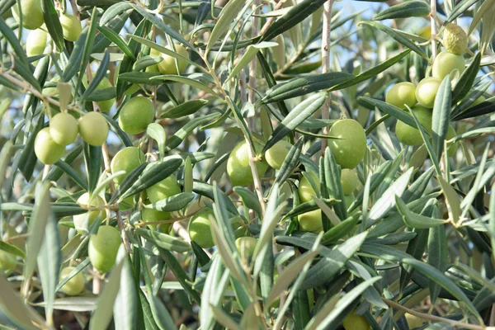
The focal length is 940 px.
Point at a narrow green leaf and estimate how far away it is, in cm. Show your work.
Pixel: (397, 37)
Endpoints: (363, 21), (429, 58)
Apparent span = √((429 - 363)² + (58 - 21)²) = 76 px
True span ≈ 4.0 cm
Distance from the camera = focal length × true span / apparent span = 940 × 4.0 / 76 = 49.5 cm
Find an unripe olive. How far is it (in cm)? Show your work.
Pixel: (348, 143)
Endpoints: (346, 119), (350, 167)
Apparent span = √((350 - 346)² + (167 - 119)²) = 48 px
True span ≈ 2.4 cm
Distance from the camera = focal length × true span / apparent span = 940 × 2.4 / 48 = 47.0 cm
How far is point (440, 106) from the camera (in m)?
0.444
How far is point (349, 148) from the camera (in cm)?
46.2
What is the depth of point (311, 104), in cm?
45.2
